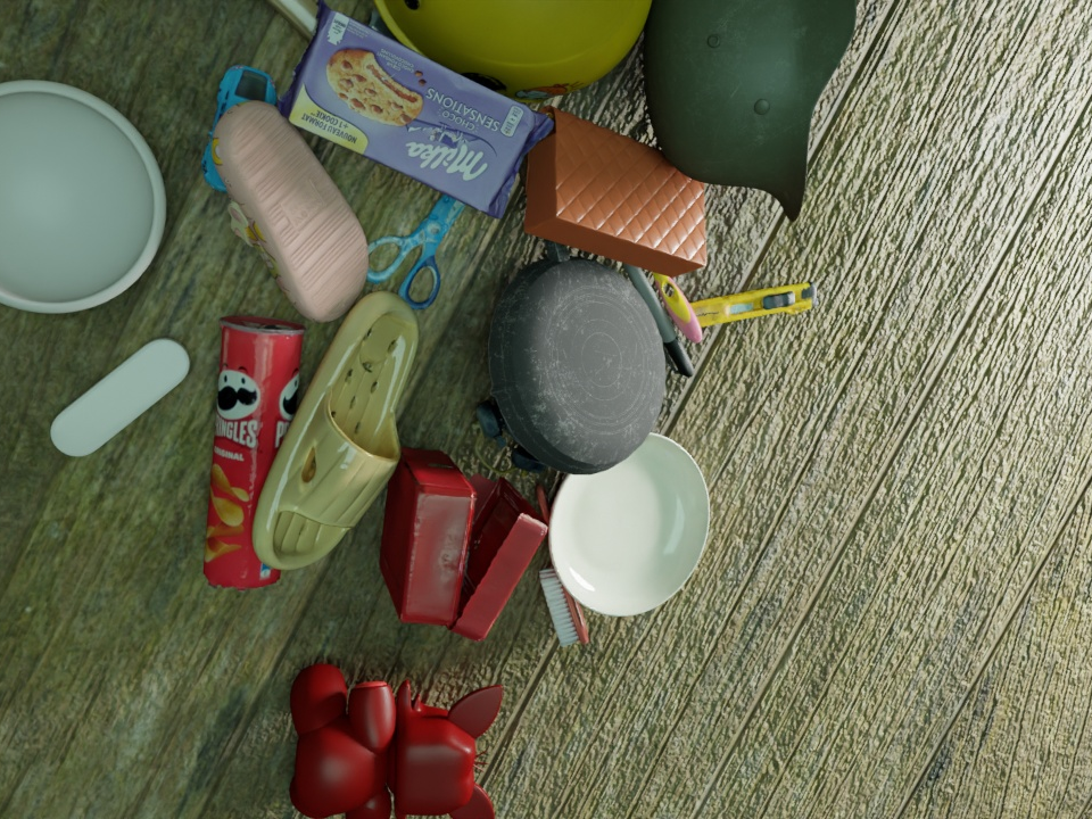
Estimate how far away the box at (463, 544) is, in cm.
92.7
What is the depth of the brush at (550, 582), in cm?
103.0
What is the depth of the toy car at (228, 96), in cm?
87.2
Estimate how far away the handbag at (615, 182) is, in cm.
92.5
